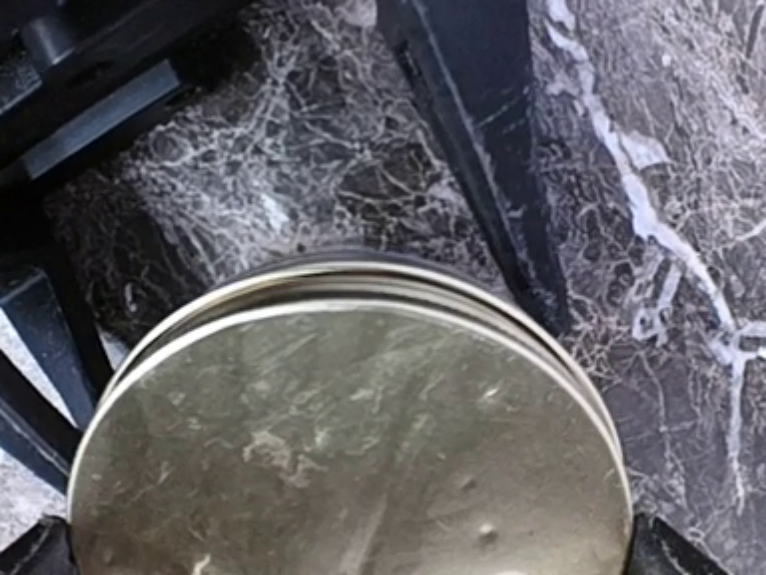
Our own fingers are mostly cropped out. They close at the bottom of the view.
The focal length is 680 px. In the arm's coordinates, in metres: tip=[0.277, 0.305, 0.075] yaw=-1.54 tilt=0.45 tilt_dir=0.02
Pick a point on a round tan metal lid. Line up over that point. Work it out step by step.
Round tan metal lid: pixel (334, 494)
Going straight down, the gripper lands at: (346, 562)
Gap right in the image ≈ -0.002 m
Gap up in the image ≈ 0.015 m
Image right, in the arm's axes = (cos(yaw), sin(yaw)) = (cos(-1.54), sin(-1.54)) = (0.031, -1.000)
Image up, in the arm's axes = (-sin(yaw), cos(yaw)) = (1.000, 0.031)
Move = gap right * image right + gap up * image up = -0.002 * (0.031, -1.000) + 0.015 * (1.000, 0.031) = (0.015, 0.002) m
Target = tip + move = (0.277, 0.305) + (0.015, 0.002) = (0.292, 0.307) m
Length of the move = sqrt(0.015^2 + 0.002^2) = 0.015 m
Already lined up (within 0.02 m)? 0.015 < 0.02, so yes
